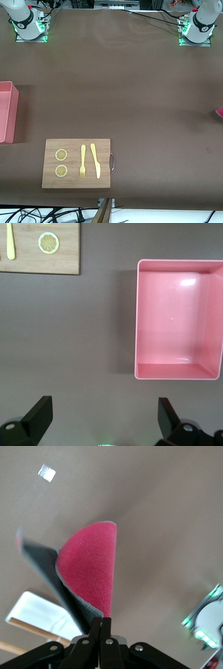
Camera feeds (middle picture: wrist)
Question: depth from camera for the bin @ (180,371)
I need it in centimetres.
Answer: Somewhere near 54.1 cm.

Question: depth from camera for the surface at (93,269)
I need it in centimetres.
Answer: Somewhere near 54.9 cm.

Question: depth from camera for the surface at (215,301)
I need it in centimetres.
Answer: Somewhere near 50.4 cm.

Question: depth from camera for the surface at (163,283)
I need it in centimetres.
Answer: Somewhere near 54.5 cm.

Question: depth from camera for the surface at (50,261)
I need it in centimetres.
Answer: Somewhere near 53.8 cm.

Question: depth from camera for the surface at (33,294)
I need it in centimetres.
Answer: Somewhere near 57.2 cm.

